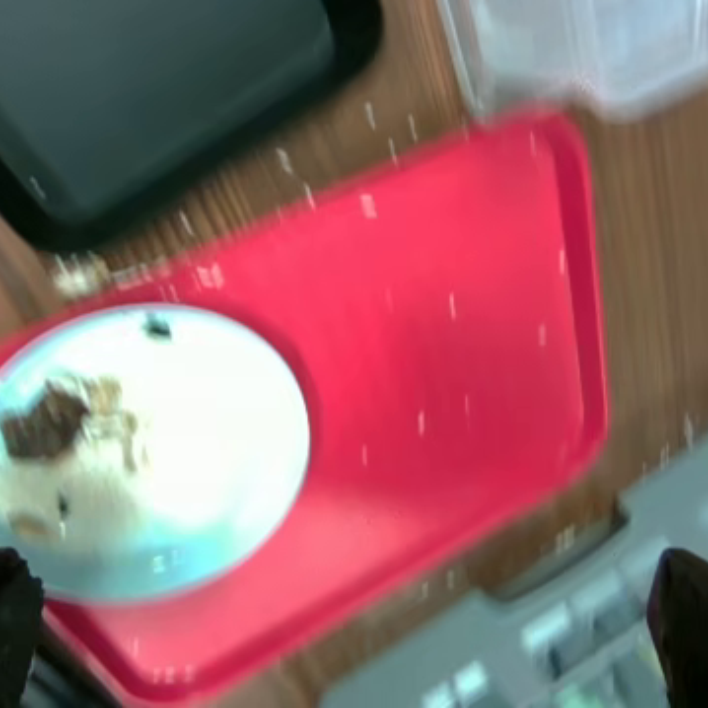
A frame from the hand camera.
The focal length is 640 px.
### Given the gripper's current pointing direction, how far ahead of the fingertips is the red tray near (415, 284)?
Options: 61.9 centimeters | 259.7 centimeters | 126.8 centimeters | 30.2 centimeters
30.2 centimeters

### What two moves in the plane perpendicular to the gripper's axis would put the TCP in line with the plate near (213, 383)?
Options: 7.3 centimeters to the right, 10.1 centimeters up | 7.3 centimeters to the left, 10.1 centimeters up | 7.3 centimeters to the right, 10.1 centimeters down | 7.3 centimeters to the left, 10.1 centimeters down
7.3 centimeters to the left, 10.1 centimeters down

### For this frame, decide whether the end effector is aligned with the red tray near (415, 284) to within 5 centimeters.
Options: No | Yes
No

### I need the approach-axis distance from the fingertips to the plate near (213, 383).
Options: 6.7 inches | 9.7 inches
9.7 inches

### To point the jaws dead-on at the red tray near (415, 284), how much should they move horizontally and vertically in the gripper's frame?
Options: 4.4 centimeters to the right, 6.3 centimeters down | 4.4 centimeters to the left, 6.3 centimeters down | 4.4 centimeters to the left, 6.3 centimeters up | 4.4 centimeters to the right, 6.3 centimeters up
4.4 centimeters to the right, 6.3 centimeters down

